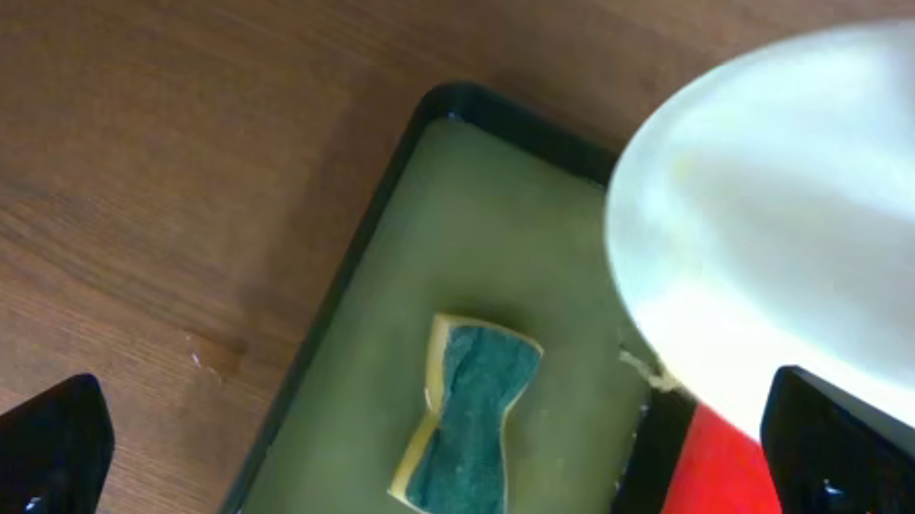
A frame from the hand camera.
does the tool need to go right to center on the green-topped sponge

Yes.

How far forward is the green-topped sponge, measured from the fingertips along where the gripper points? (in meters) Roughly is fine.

Approximately 0.18m.

